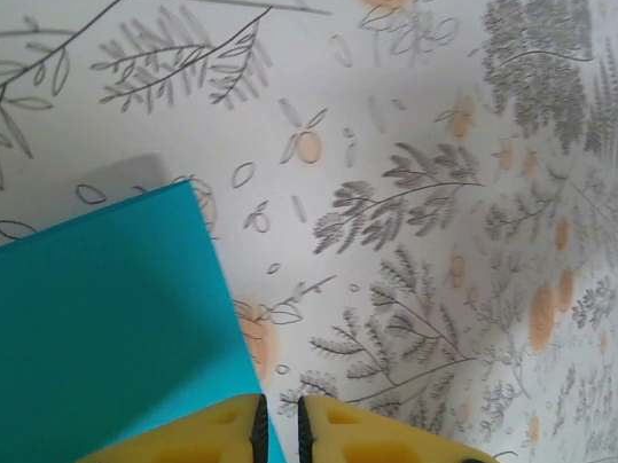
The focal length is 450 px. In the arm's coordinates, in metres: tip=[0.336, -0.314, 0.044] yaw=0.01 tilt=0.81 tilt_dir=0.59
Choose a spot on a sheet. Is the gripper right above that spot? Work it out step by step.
Sheet: at (75, 343)
Going straight down, the gripper lands at: (217, 385)
Offset right in the picture ≈ -0.034 m
Offset up in the picture ≈ 0.017 m
Picture right, in the arm's axes = (cos(yaw), sin(yaw)) = (cos(0.01), sin(0.01)) = (1.000, 0.010)
Picture up, in the arm's axes = (-sin(yaw), cos(yaw)) = (-0.010, 1.000)
Move = offset right · picture right + offset up · picture up = -0.034 · (1.000, 0.010) + 0.017 · (-0.010, 1.000) = (-0.034, 0.017) m
New position = tip + move = (0.336, -0.314) + (-0.034, 0.017) = (0.302, -0.297) m
Length of the move = √((-0.034)² + 0.017²) = 0.038 m
Lined up (within 0.02 m)? 0.038 ≥ 0.02, so no
